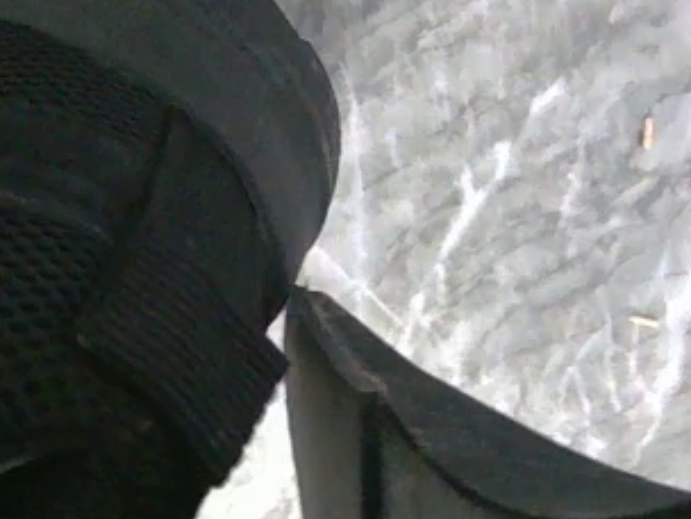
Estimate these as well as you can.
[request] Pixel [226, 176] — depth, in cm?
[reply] That's 12.5 cm.
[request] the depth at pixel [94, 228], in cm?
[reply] Looks like 10.4 cm.
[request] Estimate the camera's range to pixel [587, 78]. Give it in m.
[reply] I'd say 0.203 m.
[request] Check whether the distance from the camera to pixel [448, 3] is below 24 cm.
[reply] yep
